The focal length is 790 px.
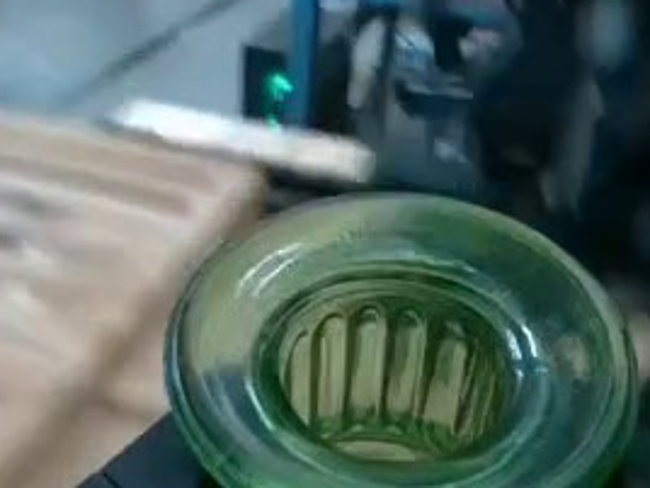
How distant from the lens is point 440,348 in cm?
10.0

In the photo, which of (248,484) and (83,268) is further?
(83,268)

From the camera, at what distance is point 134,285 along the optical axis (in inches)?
11.05

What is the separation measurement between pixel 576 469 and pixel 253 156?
0.687 m

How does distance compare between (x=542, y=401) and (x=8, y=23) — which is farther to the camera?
(x=8, y=23)

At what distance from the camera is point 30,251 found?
0.293 m

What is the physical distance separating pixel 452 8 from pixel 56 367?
143.8 cm

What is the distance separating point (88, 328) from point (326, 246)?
18.1 centimetres

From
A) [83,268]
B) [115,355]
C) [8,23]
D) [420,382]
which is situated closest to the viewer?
[420,382]

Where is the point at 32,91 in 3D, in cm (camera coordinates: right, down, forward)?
(-112.1, -58.4, 302.7)

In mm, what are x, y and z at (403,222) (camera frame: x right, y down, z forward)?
(10, -3, 100)

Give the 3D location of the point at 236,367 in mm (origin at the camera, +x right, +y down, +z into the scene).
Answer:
(-9, 13, 84)

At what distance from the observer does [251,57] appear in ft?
7.293

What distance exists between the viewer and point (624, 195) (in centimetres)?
23.3

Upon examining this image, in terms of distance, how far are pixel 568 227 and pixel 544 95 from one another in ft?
1.070

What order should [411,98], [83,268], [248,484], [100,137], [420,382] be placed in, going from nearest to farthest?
[248,484]
[420,382]
[83,268]
[100,137]
[411,98]

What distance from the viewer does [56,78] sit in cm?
315.8

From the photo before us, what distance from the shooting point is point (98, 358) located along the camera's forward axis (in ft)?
0.815

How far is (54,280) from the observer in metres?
0.279

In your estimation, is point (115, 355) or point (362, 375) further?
point (115, 355)

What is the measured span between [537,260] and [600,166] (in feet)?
0.501

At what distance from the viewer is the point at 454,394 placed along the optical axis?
0.102 m

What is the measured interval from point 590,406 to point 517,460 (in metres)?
0.010
